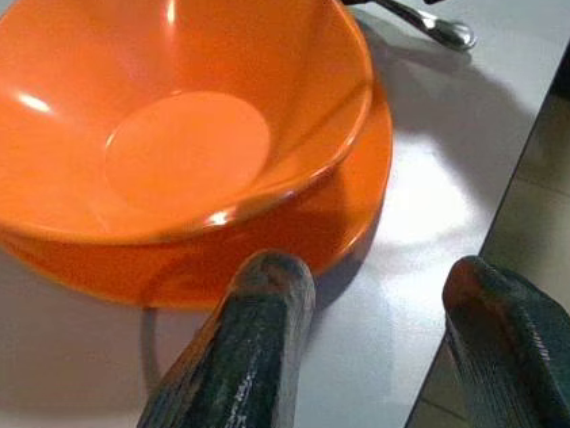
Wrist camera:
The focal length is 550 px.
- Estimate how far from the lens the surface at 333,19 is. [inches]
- 10.4 inches
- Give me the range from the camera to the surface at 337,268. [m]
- 0.243 metres
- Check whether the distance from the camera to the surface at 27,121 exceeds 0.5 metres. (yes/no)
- no
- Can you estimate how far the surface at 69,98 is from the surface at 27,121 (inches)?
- 1.1 inches
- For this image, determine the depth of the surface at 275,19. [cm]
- 29.0 centimetres
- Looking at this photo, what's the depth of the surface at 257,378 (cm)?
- 6.3 centimetres
